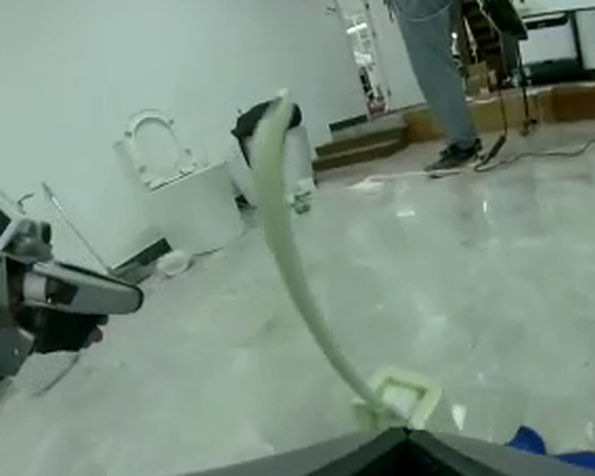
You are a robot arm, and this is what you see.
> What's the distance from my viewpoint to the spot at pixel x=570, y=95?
About 1773mm.
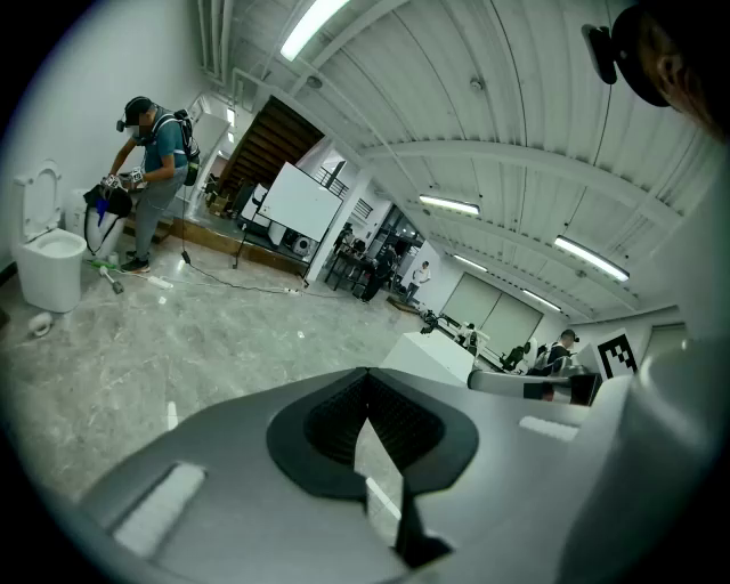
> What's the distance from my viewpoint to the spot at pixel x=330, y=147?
About 2784mm.
